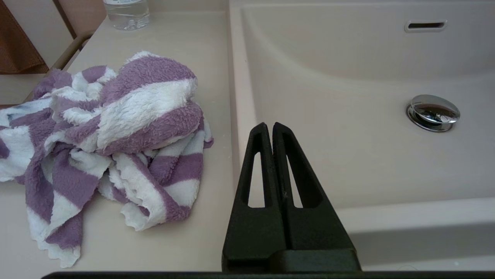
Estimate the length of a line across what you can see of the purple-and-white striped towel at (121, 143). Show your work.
Physical span ~ 14.7 cm
Edges: (25, 184), (201, 110)
Apparent span = sqrt((201 - 25)**2 + (184 - 110)**2) = 191 px
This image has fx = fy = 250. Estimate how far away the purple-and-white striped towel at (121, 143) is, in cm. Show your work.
Distance = focal length * physical span / apparent span = 250 * 14.7 / 191 = 19.2 cm
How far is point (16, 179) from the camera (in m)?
0.201
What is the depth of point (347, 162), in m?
0.322
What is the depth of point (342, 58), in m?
0.424
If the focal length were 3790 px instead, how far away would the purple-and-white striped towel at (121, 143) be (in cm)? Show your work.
Distance = focal length * physical span / apparent span = 3790 * 14.7 / 191 = 291.7 cm
